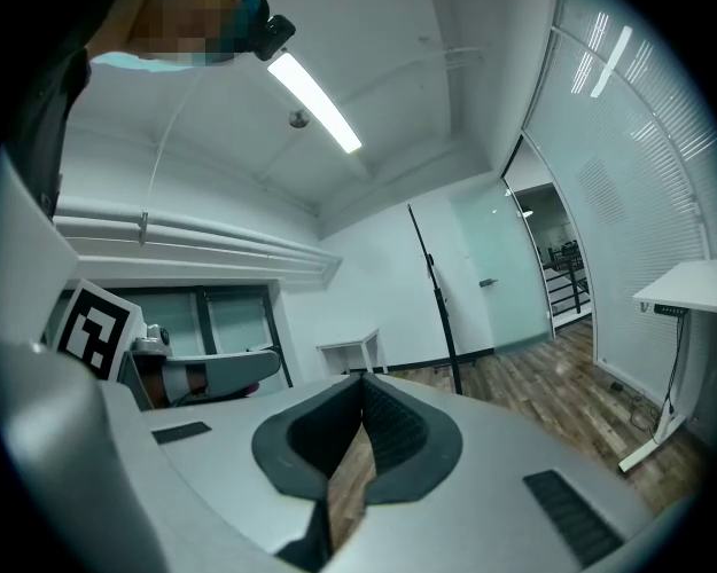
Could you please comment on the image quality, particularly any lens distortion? Strong fisheye distortion with dark corners.
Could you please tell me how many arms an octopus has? An octopus has eight arms.
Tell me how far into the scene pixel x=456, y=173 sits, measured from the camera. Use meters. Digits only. 2.19
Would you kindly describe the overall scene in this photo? This is a wide-angle view of an indoor room with white walls, exposed pipes and a glass door standing open. A pale gripper with dark pads fills the foreground, with a thin black stand and white furniture beyond it. Part of a person with a blurred-out face appears at the upper left.
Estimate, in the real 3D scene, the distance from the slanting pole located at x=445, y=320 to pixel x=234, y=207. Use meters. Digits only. 2.55
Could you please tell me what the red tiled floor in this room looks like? The floor isn't red tile; it has a brown wood-plank look.
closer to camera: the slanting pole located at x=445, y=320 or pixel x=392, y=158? slanting pole located at x=445, y=320
